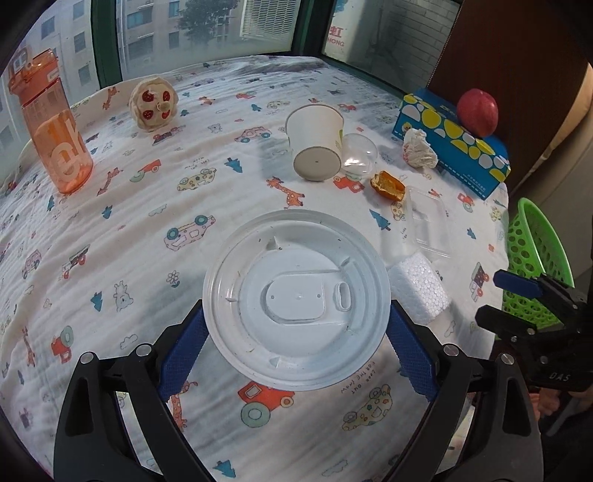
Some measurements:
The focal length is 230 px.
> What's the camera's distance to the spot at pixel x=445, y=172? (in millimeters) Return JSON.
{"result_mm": 334}
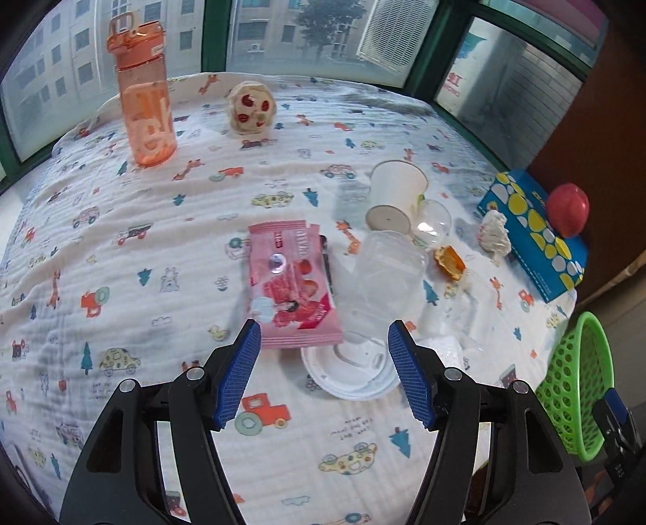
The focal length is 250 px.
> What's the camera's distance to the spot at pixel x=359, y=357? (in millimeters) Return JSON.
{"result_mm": 209}
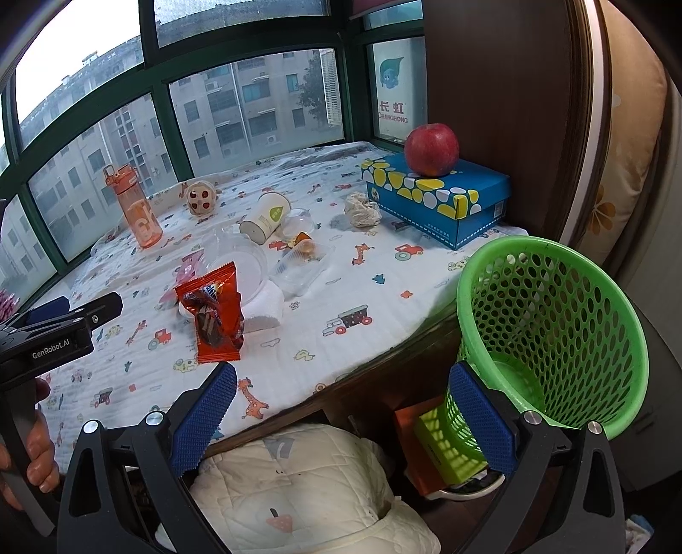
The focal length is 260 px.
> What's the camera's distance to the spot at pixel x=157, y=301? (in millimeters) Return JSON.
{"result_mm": 370}
